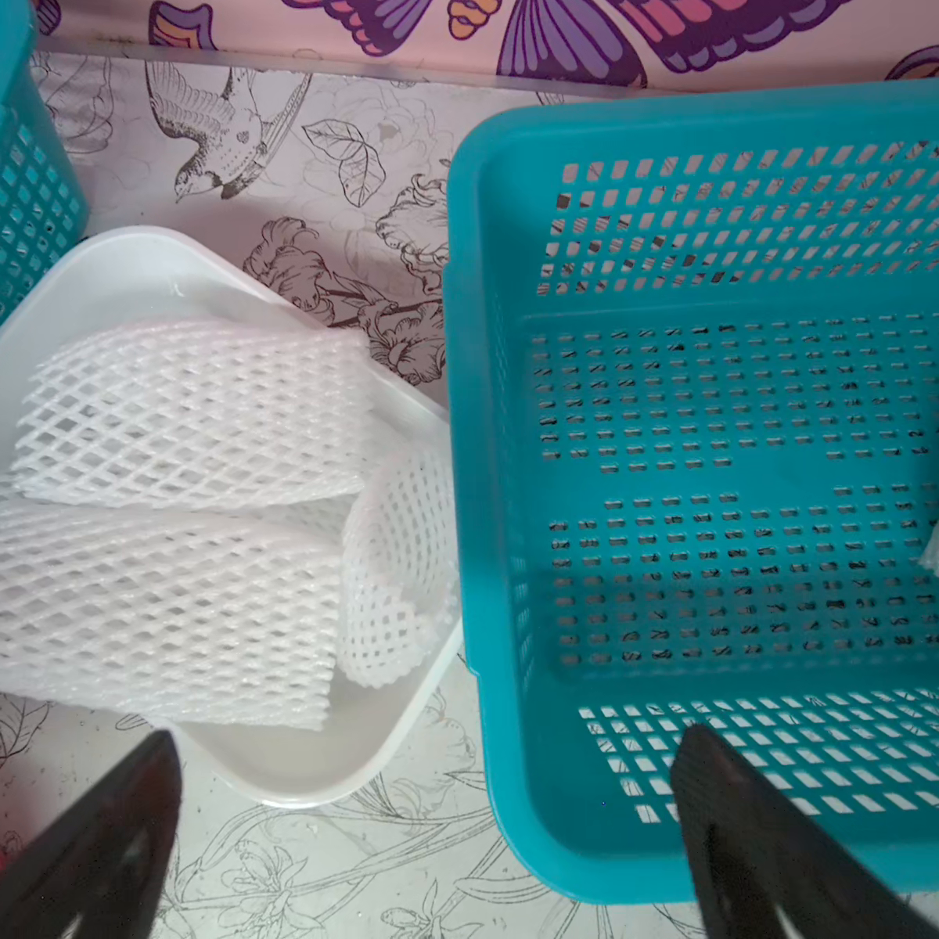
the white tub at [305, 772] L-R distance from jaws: Left by 48mm.
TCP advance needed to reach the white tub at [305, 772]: 71mm.
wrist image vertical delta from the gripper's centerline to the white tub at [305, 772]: Down by 106mm.
